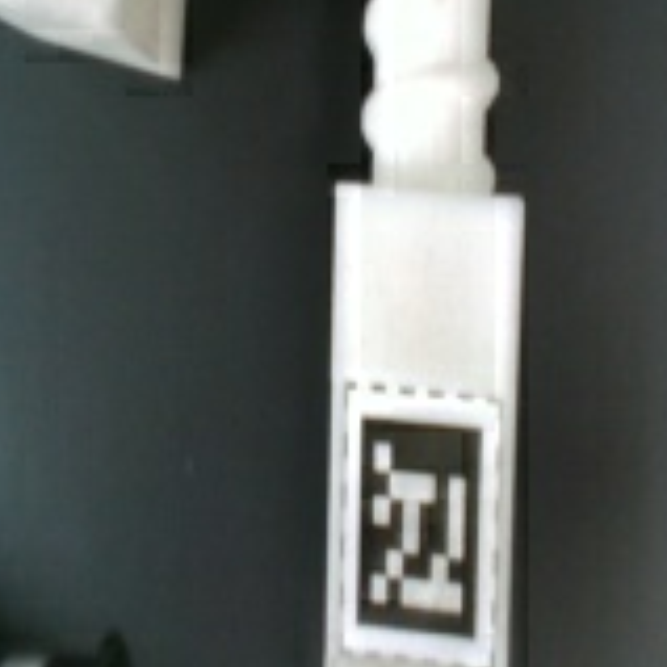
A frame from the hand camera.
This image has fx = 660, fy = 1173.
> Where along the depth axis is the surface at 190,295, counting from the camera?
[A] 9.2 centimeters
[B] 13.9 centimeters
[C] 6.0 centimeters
B
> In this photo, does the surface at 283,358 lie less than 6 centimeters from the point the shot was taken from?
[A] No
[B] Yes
A
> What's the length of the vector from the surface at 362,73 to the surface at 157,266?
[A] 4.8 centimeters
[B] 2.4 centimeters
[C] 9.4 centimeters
A
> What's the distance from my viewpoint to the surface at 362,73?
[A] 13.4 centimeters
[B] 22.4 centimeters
A
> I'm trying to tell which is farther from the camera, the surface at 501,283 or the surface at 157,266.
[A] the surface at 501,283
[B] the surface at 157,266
B
